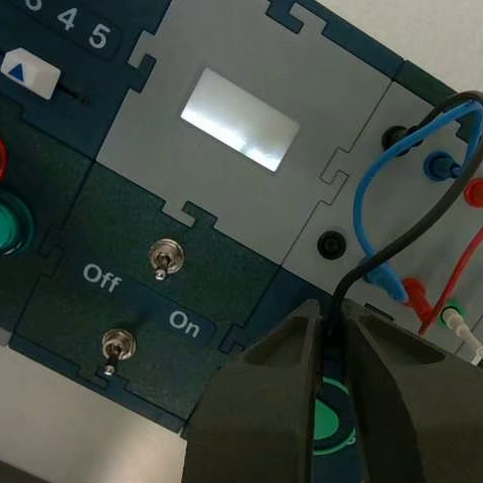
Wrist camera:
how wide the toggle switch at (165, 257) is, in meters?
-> 0.017 meters
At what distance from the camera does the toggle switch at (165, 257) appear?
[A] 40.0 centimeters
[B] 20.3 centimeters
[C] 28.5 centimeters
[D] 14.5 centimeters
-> [B]
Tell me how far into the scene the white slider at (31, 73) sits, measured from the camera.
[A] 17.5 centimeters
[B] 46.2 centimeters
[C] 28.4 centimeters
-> [A]
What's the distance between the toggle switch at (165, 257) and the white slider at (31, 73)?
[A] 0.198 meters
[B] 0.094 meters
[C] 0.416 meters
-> [B]
